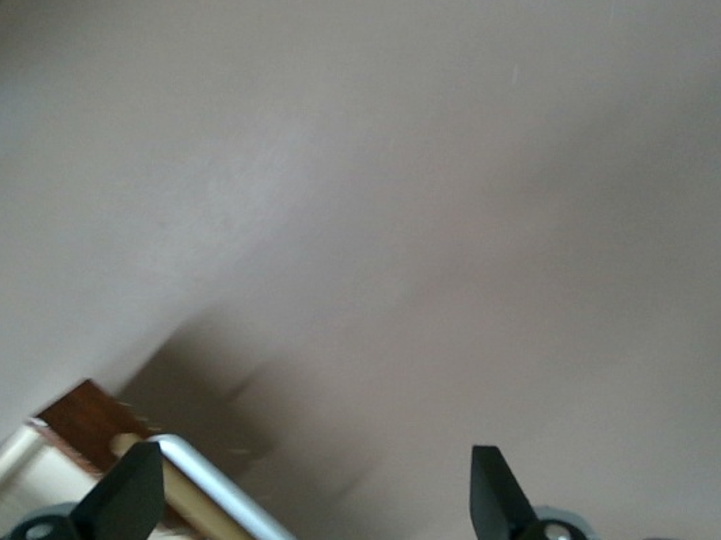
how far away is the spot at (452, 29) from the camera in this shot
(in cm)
~48.7 cm
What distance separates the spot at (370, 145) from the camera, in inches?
~20.4 in
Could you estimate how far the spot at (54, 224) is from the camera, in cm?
~56.5 cm
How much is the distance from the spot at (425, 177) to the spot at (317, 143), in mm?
~113 mm
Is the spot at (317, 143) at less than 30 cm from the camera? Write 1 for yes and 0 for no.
0
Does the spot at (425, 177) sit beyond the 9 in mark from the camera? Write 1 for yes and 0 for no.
1
